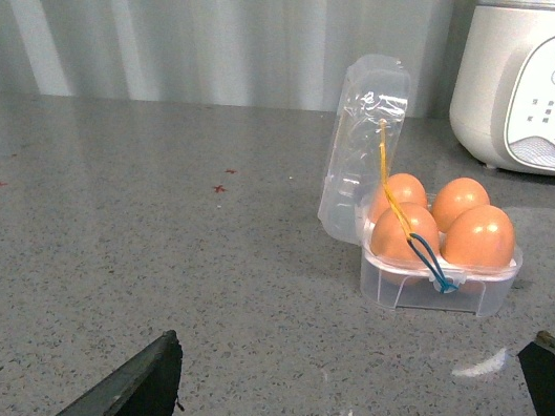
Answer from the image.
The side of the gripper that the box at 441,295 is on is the right.
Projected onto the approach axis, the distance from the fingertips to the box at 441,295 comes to 13.6 centimetres.
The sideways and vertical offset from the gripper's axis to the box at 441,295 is 7.0 centimetres right and 8.1 centimetres down.
